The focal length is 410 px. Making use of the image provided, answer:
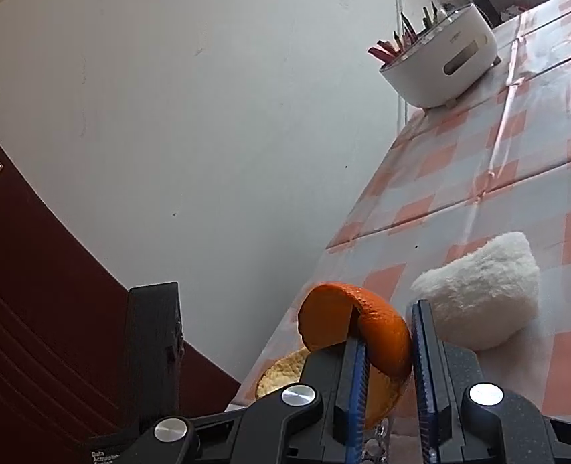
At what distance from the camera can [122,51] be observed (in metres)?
0.72

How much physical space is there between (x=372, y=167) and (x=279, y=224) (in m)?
0.32

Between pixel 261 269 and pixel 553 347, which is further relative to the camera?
pixel 261 269

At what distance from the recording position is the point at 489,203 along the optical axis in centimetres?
35.4

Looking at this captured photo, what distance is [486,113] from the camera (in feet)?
1.67

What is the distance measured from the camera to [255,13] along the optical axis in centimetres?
90.5

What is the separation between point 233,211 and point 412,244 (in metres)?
0.44

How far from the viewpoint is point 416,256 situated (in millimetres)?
391

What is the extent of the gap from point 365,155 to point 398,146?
1.015ft

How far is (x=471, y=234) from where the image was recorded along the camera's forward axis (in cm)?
34.2

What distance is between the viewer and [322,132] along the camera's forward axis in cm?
93.4

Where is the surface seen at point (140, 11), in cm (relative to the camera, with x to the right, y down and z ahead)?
(-33.5, -44.9, 75.0)

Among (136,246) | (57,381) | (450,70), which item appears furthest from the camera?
(136,246)

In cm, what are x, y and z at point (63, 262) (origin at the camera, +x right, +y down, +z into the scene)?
(-28.1, 3.9, 45.8)

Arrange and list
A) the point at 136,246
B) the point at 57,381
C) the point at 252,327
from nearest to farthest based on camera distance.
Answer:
1. the point at 57,381
2. the point at 136,246
3. the point at 252,327

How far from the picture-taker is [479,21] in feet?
1.94

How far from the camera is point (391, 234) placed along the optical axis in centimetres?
46.8

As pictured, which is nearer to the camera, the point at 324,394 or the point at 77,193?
the point at 324,394

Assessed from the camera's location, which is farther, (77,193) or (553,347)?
(77,193)

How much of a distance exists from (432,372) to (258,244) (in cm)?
71.7

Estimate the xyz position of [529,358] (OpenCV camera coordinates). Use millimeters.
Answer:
(140, 78, 204)

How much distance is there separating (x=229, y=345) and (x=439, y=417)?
684 millimetres

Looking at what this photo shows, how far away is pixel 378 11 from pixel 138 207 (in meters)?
0.98
